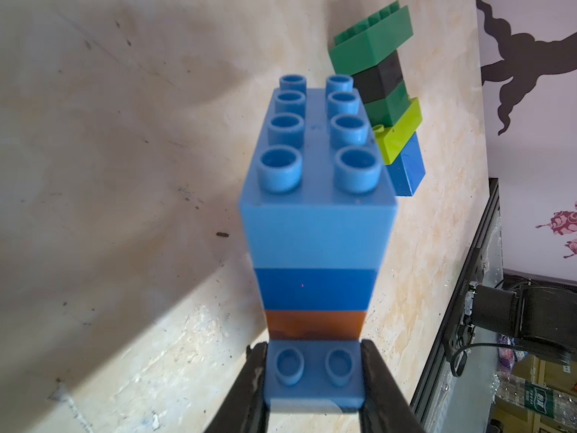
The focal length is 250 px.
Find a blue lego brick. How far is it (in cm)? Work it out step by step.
Pixel: (313, 371)
Opposite edges: (265, 376), (363, 377)
Size in pixels = √((363 - 265)² + (377 - 376)²) = 98 px
Real size ≈ 3.0 cm
Depth = focal length × real size / size in pixels = 250 × 3.0 / 98 = 7.7 cm
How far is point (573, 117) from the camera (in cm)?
46.0
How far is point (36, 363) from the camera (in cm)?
8.1
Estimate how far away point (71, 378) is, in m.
0.087
